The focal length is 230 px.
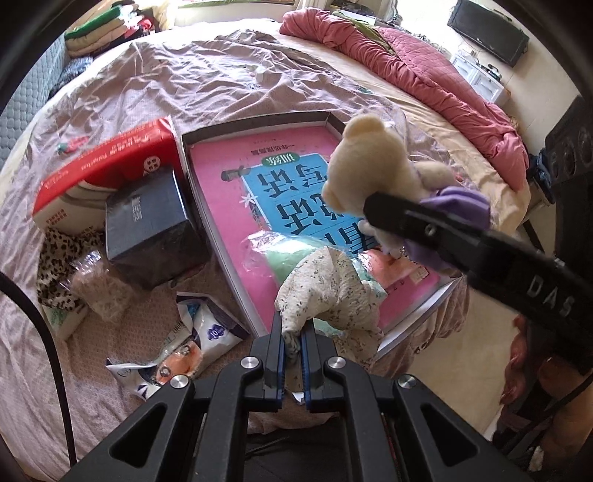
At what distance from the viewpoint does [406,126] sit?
14.49 inches

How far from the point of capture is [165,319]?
0.580 ft

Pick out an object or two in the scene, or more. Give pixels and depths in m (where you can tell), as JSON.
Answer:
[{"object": "dark box", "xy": [152, 226], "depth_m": 0.146}, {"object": "shallow box", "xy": [259, 124], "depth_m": 0.273}, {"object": "leopard-print cloth", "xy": [59, 259]}, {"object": "floral cream cloth", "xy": [325, 293], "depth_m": 0.115}, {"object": "red quilt", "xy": [426, 70]}, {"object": "red tissue pack", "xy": [107, 163]}]

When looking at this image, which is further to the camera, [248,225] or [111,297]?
[248,225]

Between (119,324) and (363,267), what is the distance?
0.764 ft

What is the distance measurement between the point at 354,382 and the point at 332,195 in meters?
0.105

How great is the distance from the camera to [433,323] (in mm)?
243

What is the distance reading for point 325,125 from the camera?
12.53 inches

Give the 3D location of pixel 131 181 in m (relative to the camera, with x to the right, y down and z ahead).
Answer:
(-0.151, -0.072, 0.162)

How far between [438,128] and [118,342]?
0.782 m

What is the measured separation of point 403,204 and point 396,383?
0.256ft

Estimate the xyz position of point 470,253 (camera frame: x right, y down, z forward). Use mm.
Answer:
(60, -2, 61)

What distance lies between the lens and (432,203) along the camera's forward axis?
0.303ft

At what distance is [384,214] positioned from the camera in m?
0.106

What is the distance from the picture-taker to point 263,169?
25.7 centimetres

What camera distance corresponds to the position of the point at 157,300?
183 mm

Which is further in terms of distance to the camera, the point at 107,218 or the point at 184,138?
the point at 184,138
